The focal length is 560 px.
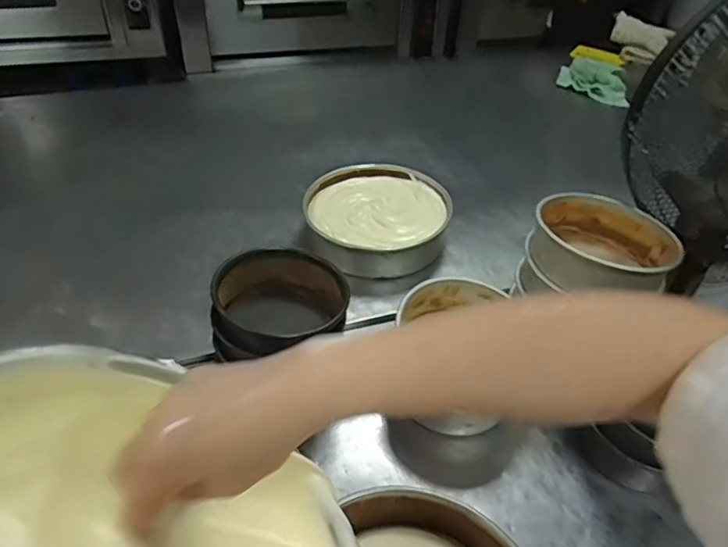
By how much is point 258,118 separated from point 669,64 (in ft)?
3.029

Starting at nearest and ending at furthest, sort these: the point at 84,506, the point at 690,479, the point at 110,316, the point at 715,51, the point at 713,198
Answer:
the point at 690,479
the point at 84,506
the point at 715,51
the point at 713,198
the point at 110,316

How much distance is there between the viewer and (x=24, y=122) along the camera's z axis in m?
1.343

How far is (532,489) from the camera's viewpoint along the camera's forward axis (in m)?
0.712

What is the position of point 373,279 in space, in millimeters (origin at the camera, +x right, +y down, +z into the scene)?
(17, 10, 971)

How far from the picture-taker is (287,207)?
113.4 cm

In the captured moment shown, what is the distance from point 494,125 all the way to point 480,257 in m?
0.483

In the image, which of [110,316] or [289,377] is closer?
[289,377]

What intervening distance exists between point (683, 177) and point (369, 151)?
69.9 centimetres

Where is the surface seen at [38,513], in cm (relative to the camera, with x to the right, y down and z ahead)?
(-24.8, 18.3, 42.9)

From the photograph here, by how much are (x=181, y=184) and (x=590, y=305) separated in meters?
1.119

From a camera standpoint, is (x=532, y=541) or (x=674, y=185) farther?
(x=674, y=185)

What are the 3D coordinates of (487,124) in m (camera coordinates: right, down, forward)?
(0.301, -0.362, 1.373)

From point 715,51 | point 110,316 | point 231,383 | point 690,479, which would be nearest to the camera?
point 690,479

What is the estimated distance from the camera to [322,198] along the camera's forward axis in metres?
1.043

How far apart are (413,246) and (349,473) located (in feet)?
1.301

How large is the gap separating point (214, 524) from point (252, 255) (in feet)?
1.150

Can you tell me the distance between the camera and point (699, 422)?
25.3 cm

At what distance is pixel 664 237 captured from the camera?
796mm

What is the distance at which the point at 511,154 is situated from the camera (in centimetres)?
128.3

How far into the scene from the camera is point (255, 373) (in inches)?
12.34

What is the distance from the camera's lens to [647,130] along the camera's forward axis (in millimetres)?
721
